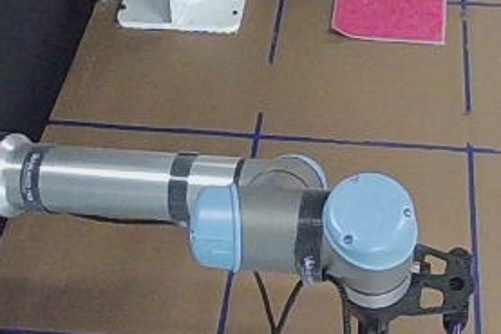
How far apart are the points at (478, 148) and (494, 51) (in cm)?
25.6
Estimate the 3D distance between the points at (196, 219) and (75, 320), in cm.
59.2
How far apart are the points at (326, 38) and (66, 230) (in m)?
0.63
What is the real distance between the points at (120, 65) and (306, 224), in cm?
92.8
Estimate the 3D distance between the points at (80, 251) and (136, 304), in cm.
14.5
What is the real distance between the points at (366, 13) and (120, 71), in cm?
52.8
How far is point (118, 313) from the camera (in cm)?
105.3
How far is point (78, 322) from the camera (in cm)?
104.2
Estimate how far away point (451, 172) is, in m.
1.20
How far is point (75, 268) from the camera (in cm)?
109.3
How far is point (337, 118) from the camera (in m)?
1.27
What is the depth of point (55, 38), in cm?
148.2
